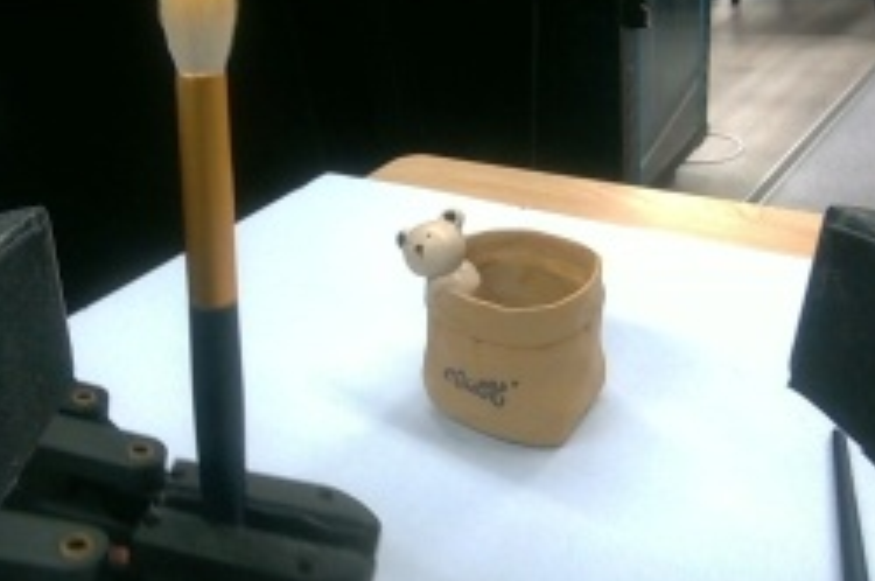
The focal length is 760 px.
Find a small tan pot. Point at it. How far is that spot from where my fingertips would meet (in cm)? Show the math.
Where the fingertips would meet: pixel (437, 299), depth ≈ 11.2 cm
Small tan pot: pixel (516, 355), depth ≈ 31.8 cm
Ahead = object depth - fingertip depth = 31.8 - 11.2 = 20.6 cm
Right of the fingertips ≈ 4.9 cm
Down from the fingertips ≈ 3.5 cm
Straight-line distance = sqrt(ahead^2 + right^2 + down^2) = sqrt(20.6^2 + 4.9^2 + 3.5^2) = 21.5 cm
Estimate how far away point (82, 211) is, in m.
1.20
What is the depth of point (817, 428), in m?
0.33
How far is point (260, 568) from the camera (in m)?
0.12
